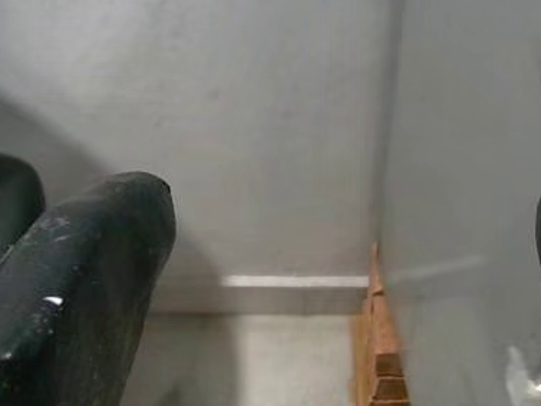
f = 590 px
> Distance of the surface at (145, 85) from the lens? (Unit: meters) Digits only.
0.724
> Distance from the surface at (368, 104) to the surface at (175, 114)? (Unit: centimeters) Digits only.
24.6
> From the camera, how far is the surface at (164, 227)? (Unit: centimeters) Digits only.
10.1
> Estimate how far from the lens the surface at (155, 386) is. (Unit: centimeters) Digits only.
93.0
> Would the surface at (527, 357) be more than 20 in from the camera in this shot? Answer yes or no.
no
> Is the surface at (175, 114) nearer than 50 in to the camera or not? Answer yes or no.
yes
